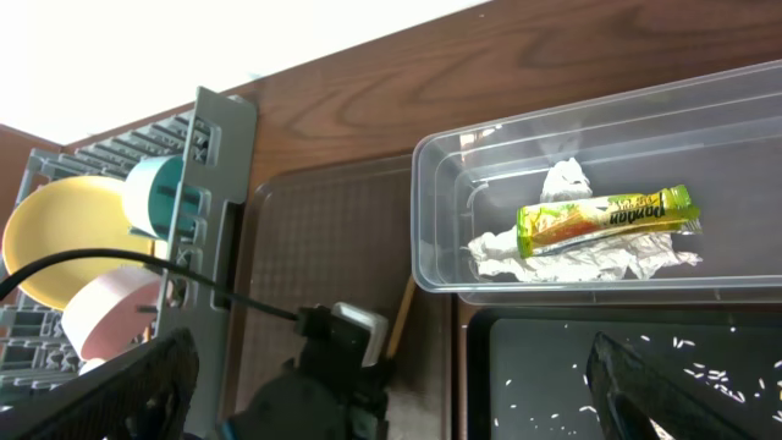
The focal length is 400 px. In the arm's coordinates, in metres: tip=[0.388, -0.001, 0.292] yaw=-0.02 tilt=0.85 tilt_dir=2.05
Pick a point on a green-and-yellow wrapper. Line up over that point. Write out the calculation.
Green-and-yellow wrapper: at (557, 225)
Spot straight below the gripper: (550, 346)
Offset right in the picture ~ 0.020 m
Offset up in the picture ~ 0.097 m
Picture right, in the arm's axes = (cos(yaw), sin(yaw)) = (cos(-0.02), sin(-0.02)) = (1.000, -0.020)
Picture up, in the arm's axes = (-sin(yaw), cos(yaw)) = (0.020, 1.000)
Move = offset right * picture right + offset up * picture up = 0.020 * (1.000, -0.020) + 0.097 * (0.020, 1.000) = (0.022, 0.097) m
New position = tip + move = (0.388, -0.001) + (0.022, 0.097) = (0.410, 0.096) m
Length of the move = sqrt(0.022**2 + 0.097**2) = 0.099 m
Lined up already (within 0.02 m)? 0.099 >= 0.02, so no
